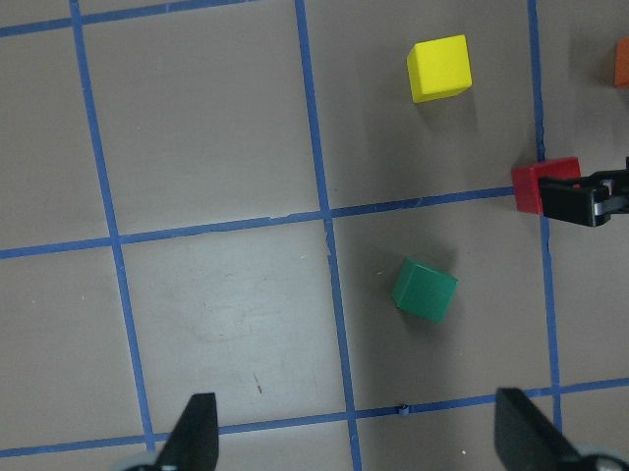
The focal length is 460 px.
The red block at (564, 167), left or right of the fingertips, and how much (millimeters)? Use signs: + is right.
230
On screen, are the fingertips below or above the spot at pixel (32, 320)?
below
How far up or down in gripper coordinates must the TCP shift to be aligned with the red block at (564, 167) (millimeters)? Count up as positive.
93
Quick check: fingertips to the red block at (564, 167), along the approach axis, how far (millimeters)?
305
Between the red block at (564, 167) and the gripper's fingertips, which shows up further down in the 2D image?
the gripper's fingertips
